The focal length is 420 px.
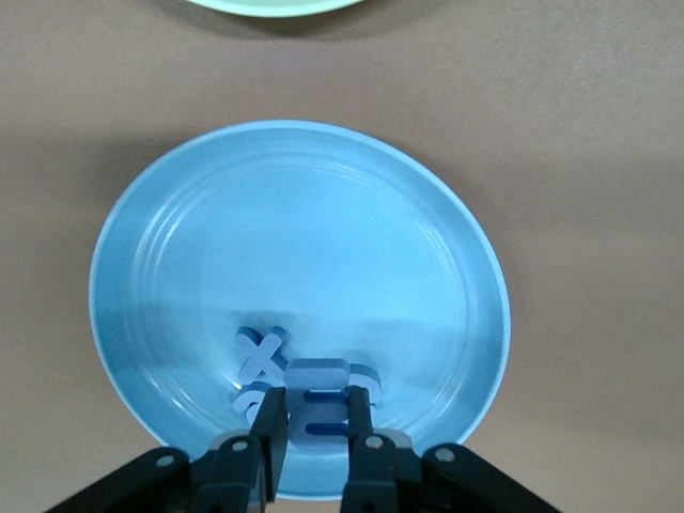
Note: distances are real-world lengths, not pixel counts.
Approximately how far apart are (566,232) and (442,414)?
11.1 centimetres

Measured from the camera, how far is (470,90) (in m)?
0.184

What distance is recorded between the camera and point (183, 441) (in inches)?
8.78

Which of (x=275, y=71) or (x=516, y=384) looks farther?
(x=516, y=384)

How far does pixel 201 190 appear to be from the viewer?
19.8 cm

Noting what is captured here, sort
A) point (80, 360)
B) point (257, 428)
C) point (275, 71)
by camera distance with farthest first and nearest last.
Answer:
1. point (80, 360)
2. point (275, 71)
3. point (257, 428)

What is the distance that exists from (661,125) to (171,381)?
272 millimetres

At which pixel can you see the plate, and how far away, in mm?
(300, 236), 207 mm

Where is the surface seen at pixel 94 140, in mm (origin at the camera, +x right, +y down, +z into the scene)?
(-126, -59, 207)

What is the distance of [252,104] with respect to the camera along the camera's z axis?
7.63 inches

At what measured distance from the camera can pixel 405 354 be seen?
222 mm

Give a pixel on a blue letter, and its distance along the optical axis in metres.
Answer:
(319, 404), 0.151 metres

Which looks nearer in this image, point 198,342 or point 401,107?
point 401,107

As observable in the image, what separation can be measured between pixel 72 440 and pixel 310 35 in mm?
293

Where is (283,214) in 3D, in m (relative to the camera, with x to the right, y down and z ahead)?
(-0.030, -0.022, 0.204)

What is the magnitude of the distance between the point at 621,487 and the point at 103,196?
341 mm

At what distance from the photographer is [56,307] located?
242mm

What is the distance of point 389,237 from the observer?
204mm

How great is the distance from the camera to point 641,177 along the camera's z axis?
189 millimetres
